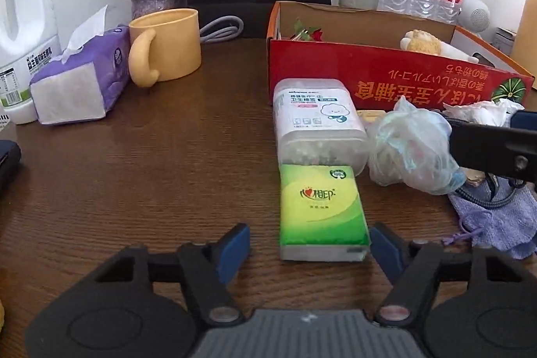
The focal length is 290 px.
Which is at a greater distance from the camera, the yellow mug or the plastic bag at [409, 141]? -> yellow mug
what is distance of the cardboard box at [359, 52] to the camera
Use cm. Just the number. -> 25.8
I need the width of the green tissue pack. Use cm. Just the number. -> 4.8
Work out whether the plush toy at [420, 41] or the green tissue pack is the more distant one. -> plush toy
